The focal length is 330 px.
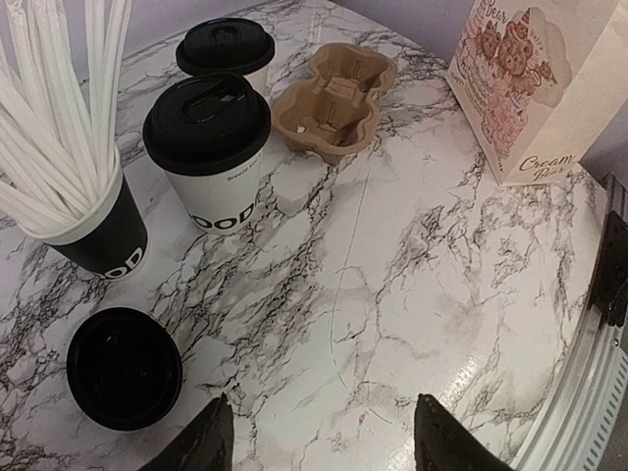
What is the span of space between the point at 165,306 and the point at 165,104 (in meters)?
0.159

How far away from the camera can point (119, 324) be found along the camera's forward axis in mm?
211

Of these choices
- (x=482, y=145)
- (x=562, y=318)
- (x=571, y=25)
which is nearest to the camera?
(x=571, y=25)

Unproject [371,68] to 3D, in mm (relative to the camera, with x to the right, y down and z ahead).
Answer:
(68, -233, 399)

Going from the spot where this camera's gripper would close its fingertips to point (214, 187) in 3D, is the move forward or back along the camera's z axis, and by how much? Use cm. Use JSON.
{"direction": "forward", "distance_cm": 11.7}

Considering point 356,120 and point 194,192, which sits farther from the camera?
point 356,120

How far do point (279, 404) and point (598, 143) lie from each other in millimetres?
649

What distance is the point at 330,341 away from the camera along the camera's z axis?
25.7 centimetres

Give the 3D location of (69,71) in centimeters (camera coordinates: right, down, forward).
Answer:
(-14.9, -10.2, 14.0)

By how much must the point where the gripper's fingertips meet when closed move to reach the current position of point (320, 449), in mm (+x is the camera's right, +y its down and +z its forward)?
(-1, 103, 124)

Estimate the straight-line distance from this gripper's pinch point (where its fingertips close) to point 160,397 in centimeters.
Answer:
15.8

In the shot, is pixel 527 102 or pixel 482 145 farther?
pixel 482 145

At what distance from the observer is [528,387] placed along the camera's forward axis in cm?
25.3

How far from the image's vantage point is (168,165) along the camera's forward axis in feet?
0.613

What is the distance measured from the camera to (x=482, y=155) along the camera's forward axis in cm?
38.6

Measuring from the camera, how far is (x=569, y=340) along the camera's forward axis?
0.280 meters

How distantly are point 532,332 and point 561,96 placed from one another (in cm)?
23.9

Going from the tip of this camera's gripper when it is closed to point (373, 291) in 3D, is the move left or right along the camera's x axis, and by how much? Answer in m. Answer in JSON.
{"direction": "right", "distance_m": 0.045}

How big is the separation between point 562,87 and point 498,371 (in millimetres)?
282

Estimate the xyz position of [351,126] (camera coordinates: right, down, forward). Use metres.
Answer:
(0.035, -0.129, 0.353)

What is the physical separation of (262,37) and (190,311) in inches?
9.46

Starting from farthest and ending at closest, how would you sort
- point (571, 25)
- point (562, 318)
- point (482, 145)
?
point (482, 145)
point (562, 318)
point (571, 25)

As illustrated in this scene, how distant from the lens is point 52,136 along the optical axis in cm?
16.2

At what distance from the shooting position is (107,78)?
0.147m

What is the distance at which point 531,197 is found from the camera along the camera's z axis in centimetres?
36.5

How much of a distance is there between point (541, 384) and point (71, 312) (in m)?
0.446

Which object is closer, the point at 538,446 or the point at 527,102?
the point at 538,446
